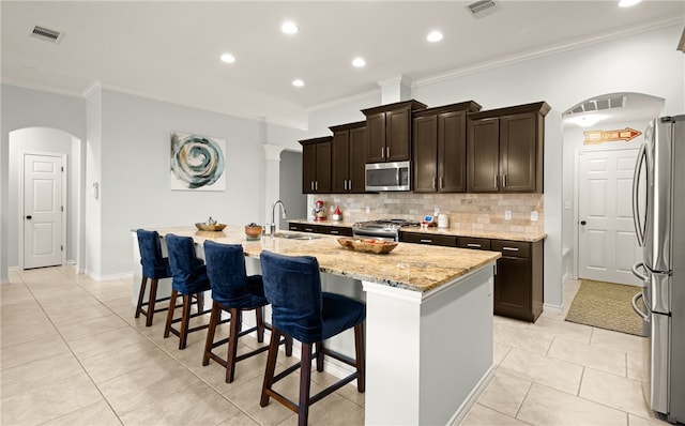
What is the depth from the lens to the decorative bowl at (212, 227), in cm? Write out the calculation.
Opposite edges: (194, 225), (226, 226)
Actual size across the line of sight ~ 34.3 cm
Size in pixels = sqrt((226 - 194)**2 + (226 - 225)**2) = 32 px
Focal length ~ 350 px
Depth = focal length * actual size / size in pixels = 350 * 34.3 / 32 = 375.2 cm
